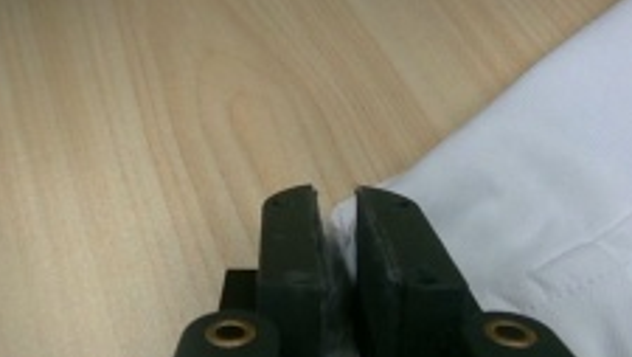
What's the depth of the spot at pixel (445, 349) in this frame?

7.4 centimetres

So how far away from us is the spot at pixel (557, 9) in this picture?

15.7 centimetres

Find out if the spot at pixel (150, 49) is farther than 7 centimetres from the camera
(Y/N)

Y

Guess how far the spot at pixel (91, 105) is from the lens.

13.8 centimetres

